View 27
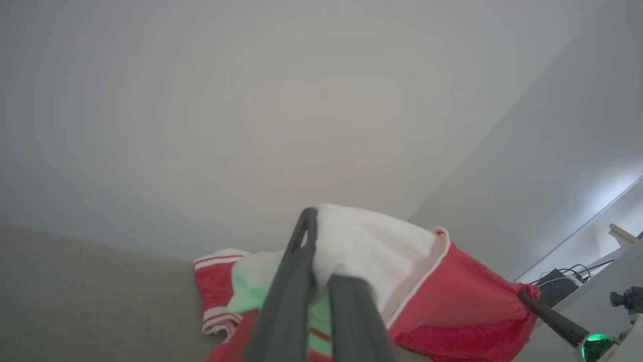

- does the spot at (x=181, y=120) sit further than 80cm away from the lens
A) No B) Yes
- A
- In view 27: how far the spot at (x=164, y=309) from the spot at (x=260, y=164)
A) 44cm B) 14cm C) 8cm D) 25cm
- D
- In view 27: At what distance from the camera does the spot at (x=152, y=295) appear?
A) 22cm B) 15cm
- A
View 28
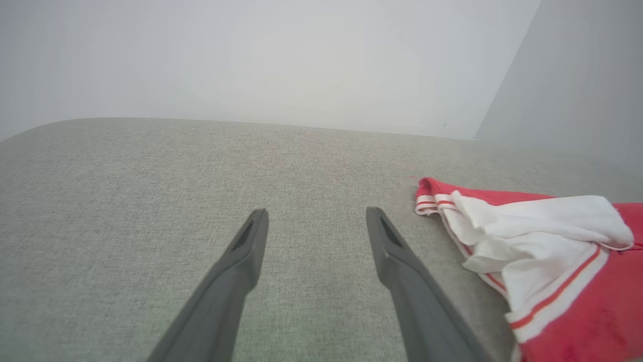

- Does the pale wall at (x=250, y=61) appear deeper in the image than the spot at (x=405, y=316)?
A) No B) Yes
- B
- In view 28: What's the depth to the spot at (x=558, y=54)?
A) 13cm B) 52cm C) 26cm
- B
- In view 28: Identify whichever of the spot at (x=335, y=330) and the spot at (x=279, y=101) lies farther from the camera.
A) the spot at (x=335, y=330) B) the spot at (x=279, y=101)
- B
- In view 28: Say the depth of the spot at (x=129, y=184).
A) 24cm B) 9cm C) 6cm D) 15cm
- A
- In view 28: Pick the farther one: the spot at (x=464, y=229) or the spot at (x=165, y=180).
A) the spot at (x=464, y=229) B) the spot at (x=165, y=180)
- B
